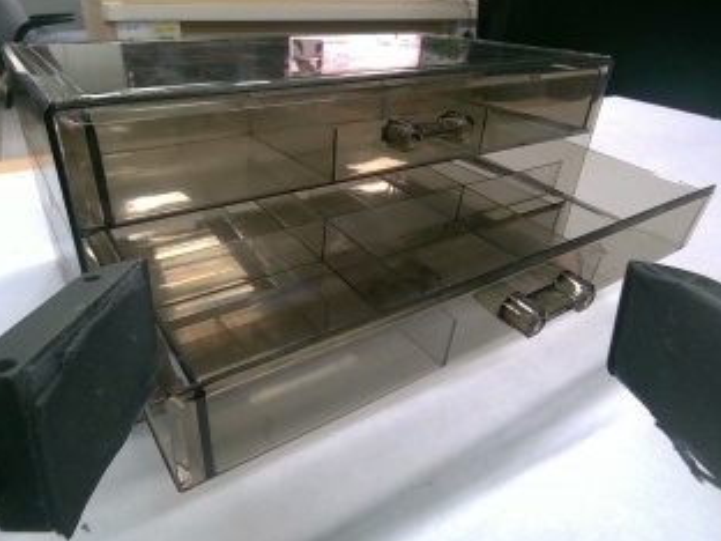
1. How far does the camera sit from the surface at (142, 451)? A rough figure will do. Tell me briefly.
It's about 16 cm away.
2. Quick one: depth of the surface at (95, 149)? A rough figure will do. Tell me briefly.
Looks like 12 cm.
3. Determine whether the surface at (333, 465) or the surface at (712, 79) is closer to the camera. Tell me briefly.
The surface at (333, 465) is closer.
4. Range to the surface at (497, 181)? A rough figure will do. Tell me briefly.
About 23 cm from the camera.
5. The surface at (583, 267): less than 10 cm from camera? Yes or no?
No
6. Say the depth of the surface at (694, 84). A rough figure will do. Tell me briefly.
84 cm from the camera.
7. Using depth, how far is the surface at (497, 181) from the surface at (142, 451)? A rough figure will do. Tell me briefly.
18 cm
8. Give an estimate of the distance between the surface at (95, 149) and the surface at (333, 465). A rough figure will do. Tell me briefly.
Approximately 11 cm.
